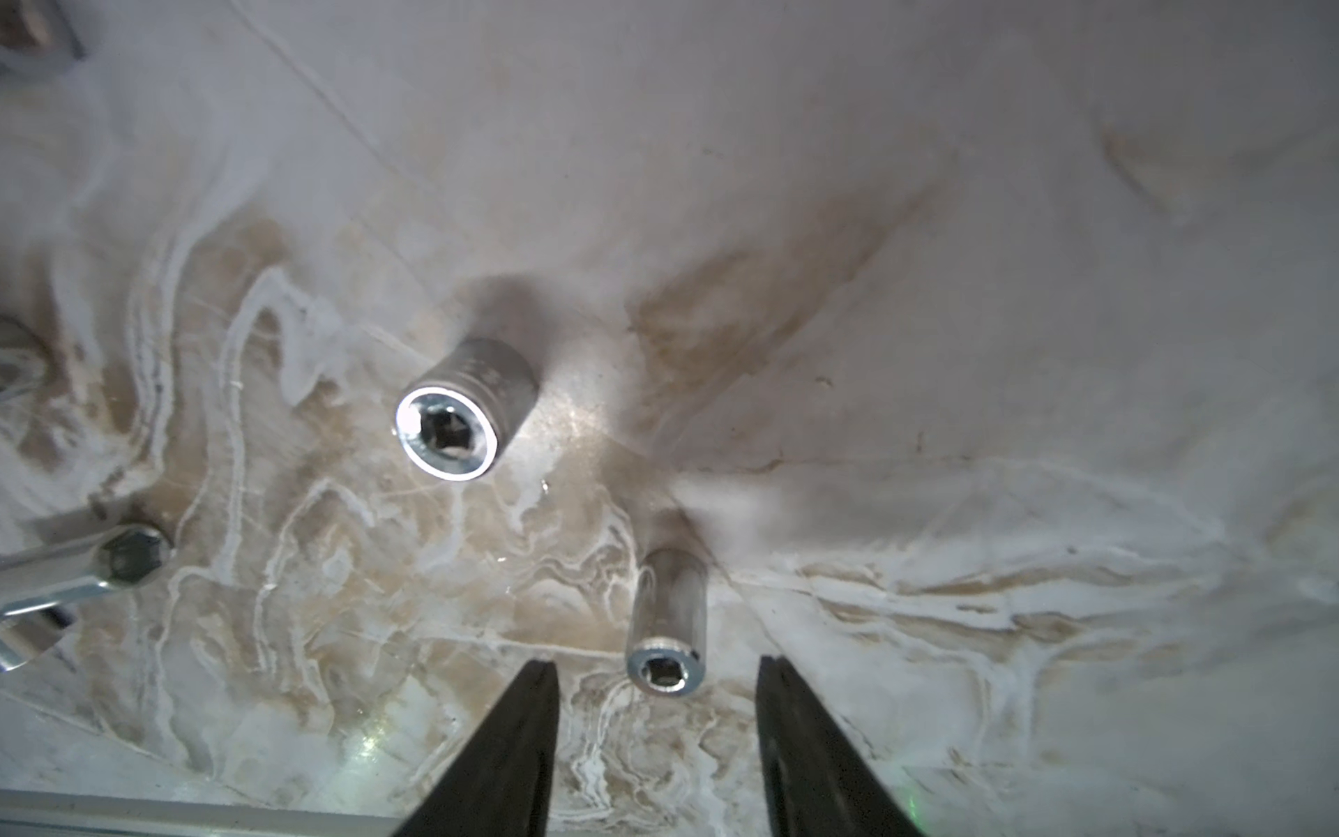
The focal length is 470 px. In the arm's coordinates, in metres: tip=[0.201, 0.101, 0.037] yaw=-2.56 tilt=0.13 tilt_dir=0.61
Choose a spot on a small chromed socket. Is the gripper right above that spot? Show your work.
Small chromed socket: at (666, 623)
Going straight down, the gripper lands at: (666, 662)
Gap right in the image ≈ 0.000 m
Gap up in the image ≈ 0.005 m
Image right, in the arm's axes = (cos(yaw), sin(yaw)) = (cos(-2.56), sin(-2.56)) = (-0.836, -0.549)
Image up, in the arm's axes = (-sin(yaw), cos(yaw)) = (0.549, -0.836)
Move = gap right * image right + gap up * image up = 0.000 * (-0.836, -0.549) + 0.005 * (0.549, -0.836) = (0.003, -0.004) m
Target = tip + move = (0.201, 0.101) + (0.003, -0.004) = (0.204, 0.097) m
Distance to move = sqrt(0.003^2 + (-0.004)^2) = 0.005 m
Lined up (within 0.02 m)? 0.005 < 0.02, so yes
